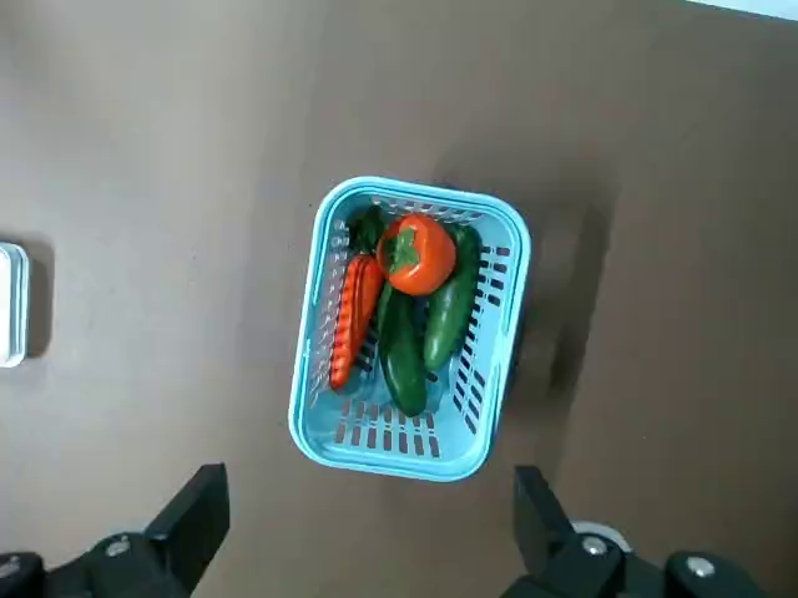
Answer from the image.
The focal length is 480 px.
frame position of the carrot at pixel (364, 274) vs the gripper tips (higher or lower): higher
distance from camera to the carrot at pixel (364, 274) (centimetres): 55.0
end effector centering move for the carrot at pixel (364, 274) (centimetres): left by 3.4; up by 3.8
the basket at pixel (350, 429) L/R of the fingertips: left
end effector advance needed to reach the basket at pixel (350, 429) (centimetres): 35.2
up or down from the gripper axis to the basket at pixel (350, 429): down
